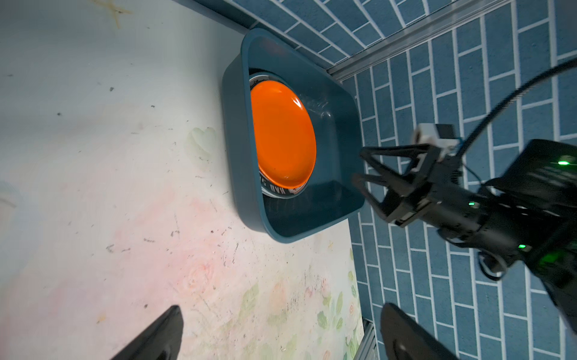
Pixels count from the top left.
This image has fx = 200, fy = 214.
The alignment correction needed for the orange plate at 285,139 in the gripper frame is 0.2 inches right and 0.6 inches up.
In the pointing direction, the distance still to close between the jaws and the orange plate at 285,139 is 10.0 inches.
